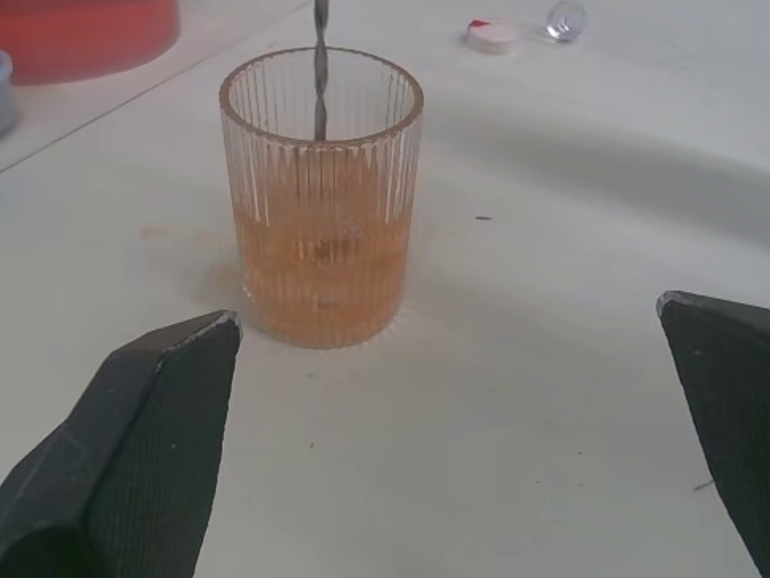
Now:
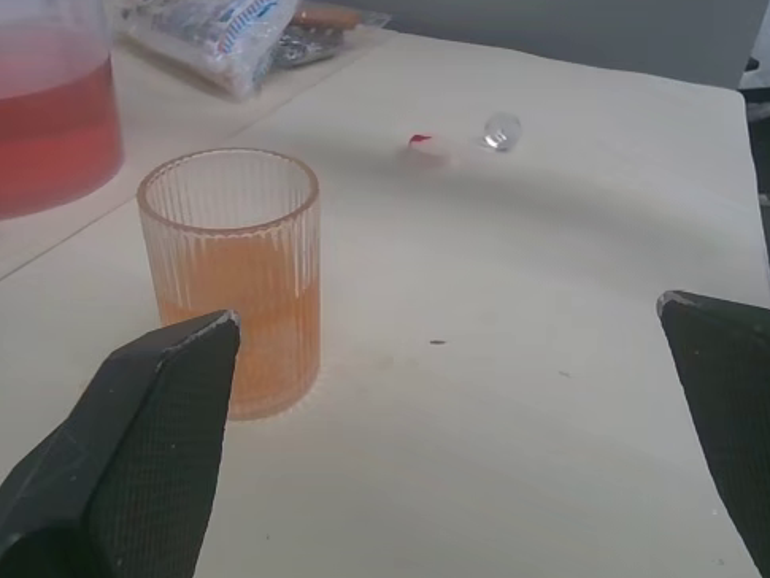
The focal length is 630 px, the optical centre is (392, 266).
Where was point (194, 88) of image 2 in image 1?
out of view
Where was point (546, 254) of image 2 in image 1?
[603, 144]
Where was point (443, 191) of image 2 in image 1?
[501, 77]
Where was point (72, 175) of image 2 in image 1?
[131, 41]
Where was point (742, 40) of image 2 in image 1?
out of view
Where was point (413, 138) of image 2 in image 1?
[472, 24]
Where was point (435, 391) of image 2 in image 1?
[481, 262]
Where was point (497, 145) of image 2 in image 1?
[559, 35]
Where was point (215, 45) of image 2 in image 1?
out of view
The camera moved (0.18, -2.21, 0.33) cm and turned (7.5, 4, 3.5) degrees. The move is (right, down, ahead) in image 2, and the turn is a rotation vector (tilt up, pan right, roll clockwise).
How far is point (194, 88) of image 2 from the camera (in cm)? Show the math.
Same point in image 1: out of view, so can't triangulate
Estimated depth ≈ 56.0 cm
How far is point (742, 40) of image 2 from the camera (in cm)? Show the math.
Same point in image 1: out of view, so can't triangulate
Estimated depth ≈ 64.0 cm
